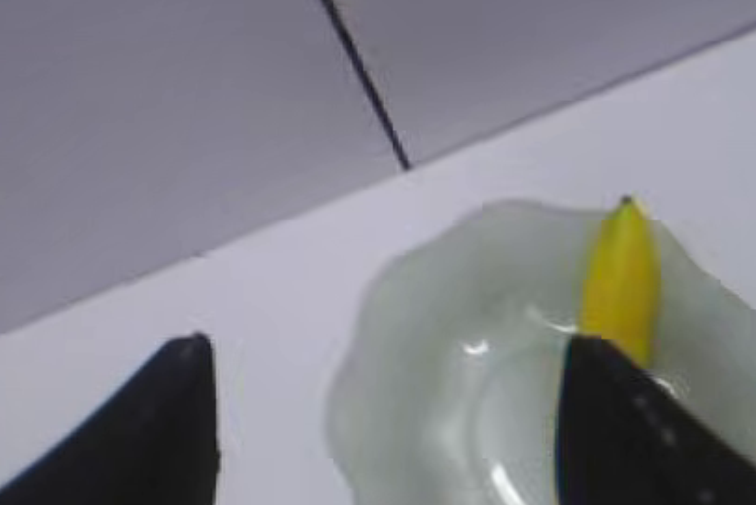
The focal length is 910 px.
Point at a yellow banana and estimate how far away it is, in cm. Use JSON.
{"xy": [621, 287], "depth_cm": 41.3}
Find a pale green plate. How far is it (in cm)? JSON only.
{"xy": [410, 433], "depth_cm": 47.0}
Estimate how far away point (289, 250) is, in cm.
52.7
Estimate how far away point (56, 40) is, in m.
0.36
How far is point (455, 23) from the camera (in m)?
0.45
